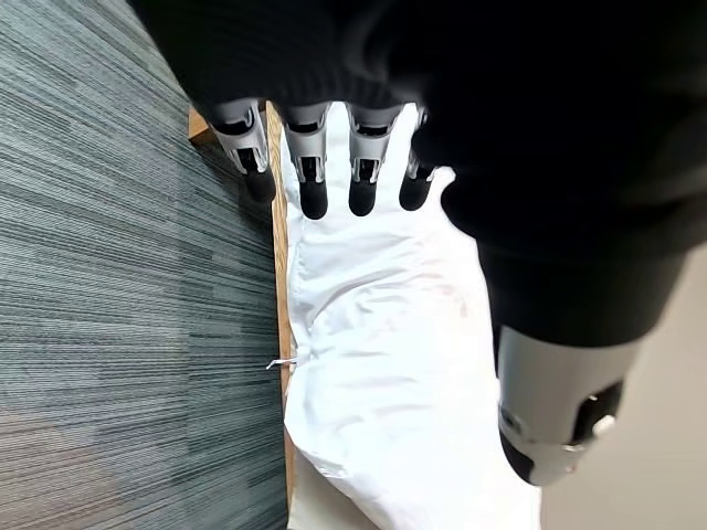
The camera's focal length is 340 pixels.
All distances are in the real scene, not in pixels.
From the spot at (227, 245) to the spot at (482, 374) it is 0.740 meters.
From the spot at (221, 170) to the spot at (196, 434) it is 0.706 meters.
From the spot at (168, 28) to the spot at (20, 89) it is 0.804 meters.
